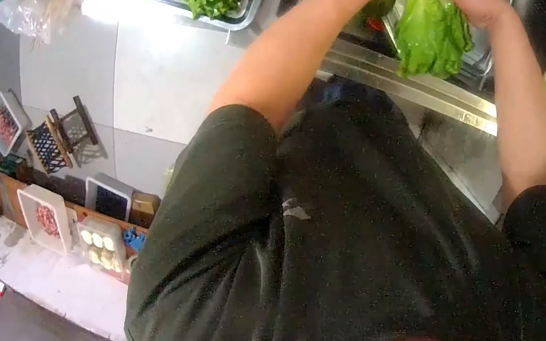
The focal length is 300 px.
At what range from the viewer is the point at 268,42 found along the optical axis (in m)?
0.298

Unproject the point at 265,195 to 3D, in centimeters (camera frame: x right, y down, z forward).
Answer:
(-0.6, 2.0, 24.1)

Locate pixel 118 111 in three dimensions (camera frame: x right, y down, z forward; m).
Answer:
(-0.820, -0.293, 1.417)

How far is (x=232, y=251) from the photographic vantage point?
0.200 meters

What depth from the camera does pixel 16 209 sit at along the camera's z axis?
56.24 inches

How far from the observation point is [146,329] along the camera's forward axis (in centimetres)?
16.8

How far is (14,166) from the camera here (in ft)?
4.500

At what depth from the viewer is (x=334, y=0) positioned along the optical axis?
29.7cm

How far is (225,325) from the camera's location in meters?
0.168

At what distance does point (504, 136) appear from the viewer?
0.289 metres

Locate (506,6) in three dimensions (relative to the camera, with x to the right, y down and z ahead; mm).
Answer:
(282, -193, 240)

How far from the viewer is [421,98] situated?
531mm
